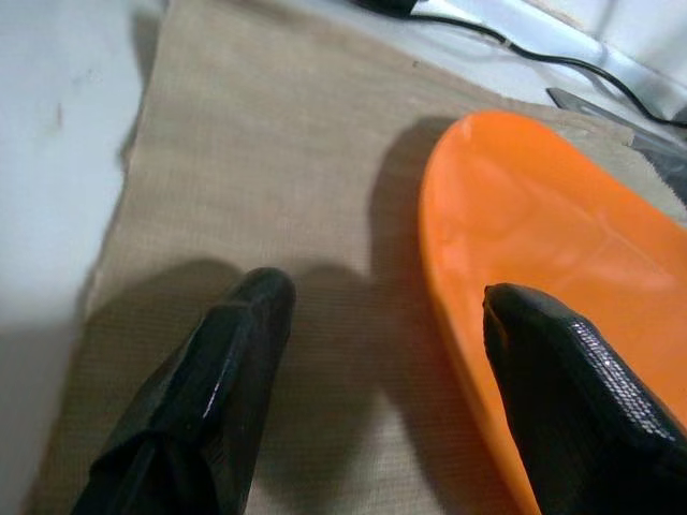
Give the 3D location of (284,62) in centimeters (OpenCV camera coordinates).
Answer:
(-2.6, -8.2, 17.9)

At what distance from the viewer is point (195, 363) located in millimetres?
65

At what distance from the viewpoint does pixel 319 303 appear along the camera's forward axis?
0.115 meters

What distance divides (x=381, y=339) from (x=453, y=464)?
0.107 ft

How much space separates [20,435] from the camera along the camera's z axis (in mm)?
74

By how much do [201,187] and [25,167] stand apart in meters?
0.042

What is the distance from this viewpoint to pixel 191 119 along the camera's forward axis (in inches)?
5.35

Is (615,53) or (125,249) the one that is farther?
(615,53)

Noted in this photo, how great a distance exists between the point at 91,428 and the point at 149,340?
2.0 centimetres

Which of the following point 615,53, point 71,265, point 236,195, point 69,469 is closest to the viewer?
point 69,469

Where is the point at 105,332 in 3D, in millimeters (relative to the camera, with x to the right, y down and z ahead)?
(-50, 15, 90)

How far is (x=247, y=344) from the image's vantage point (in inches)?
2.73

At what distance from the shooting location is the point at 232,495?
65mm

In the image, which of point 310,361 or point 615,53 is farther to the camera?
point 615,53

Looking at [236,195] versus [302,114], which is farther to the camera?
[302,114]

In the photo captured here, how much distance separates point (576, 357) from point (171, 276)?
0.280 ft

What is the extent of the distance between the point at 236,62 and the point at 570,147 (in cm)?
17.0

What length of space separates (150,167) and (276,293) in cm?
5.8

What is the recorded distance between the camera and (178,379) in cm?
6.3

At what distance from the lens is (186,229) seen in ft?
0.366

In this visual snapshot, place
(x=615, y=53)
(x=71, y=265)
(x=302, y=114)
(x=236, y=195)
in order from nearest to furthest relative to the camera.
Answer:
(x=71, y=265)
(x=236, y=195)
(x=302, y=114)
(x=615, y=53)

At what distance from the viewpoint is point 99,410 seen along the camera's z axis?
8.0 cm

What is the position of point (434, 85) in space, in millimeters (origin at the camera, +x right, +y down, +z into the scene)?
(46, -94, 232)
